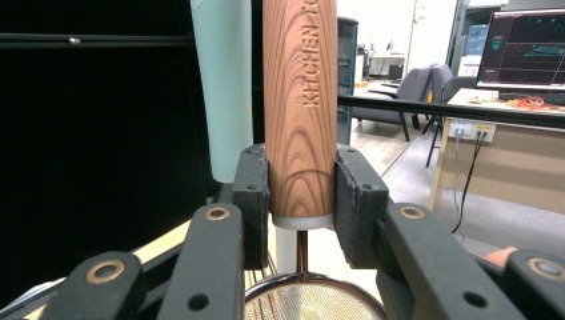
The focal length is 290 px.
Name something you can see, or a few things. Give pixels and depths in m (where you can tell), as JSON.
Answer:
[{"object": "mesh bowl", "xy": [309, 303]}, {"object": "teal handle", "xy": [223, 87], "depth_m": 0.123}]

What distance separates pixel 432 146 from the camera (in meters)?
2.724

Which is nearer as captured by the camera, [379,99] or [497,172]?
[379,99]

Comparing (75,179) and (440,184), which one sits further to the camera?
(440,184)

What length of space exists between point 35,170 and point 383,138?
301.0 cm

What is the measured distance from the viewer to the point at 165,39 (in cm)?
113.1

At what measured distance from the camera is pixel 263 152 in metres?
0.101

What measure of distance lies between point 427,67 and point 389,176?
1.484 m

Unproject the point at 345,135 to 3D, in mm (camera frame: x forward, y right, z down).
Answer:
(2167, 479, -183)

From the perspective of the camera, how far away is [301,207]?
91mm

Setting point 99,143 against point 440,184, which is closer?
point 99,143

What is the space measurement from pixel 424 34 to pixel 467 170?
315.9cm

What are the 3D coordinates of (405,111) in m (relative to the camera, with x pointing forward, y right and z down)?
(1.047, 0.450, -0.176)

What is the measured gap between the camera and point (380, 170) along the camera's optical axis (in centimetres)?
243.3

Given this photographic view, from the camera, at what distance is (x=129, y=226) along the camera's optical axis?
3.975ft

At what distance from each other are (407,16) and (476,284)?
15.444ft

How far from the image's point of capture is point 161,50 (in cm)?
114.8

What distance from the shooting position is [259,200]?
7.6 cm
